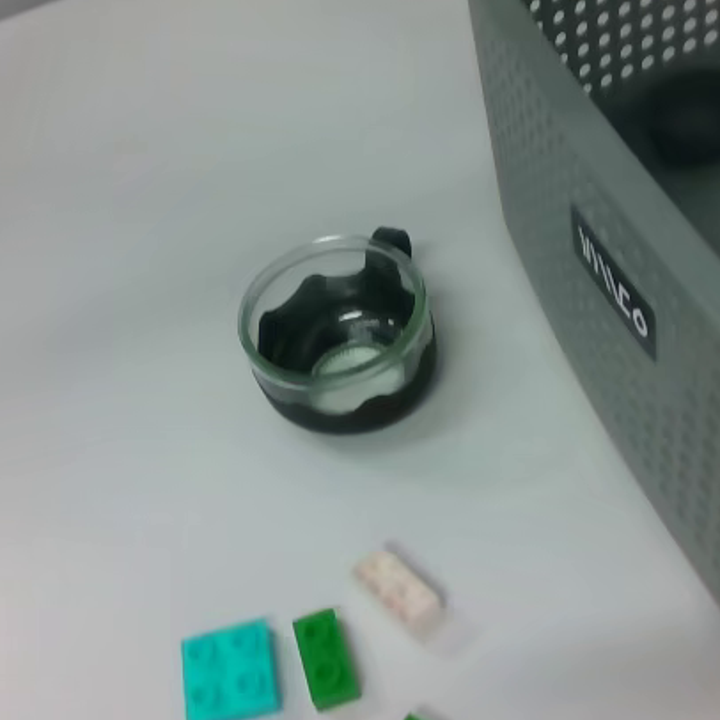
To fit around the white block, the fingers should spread 1.6cm.
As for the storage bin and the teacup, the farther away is the teacup.
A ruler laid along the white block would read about 3.6cm.
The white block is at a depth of 38.2cm.
